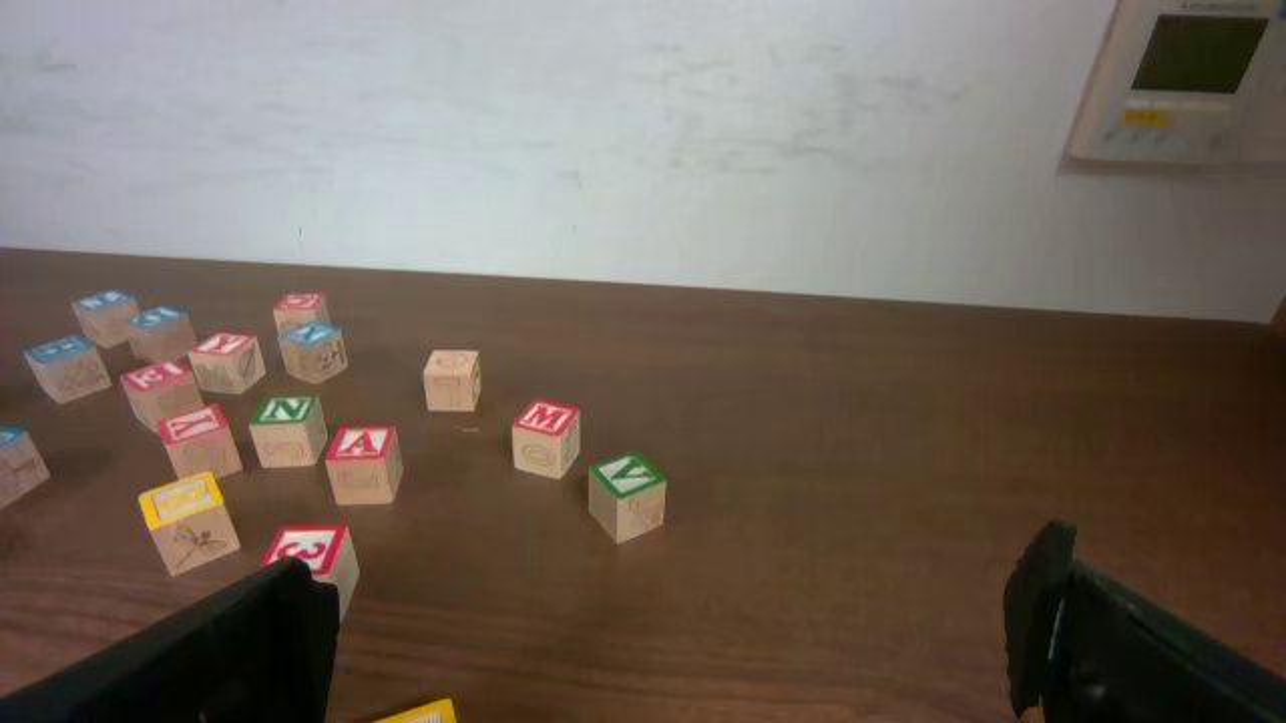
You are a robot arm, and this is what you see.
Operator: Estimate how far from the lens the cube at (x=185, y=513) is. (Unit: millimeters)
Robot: 299
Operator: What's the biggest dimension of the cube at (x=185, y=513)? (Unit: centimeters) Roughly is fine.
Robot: 4
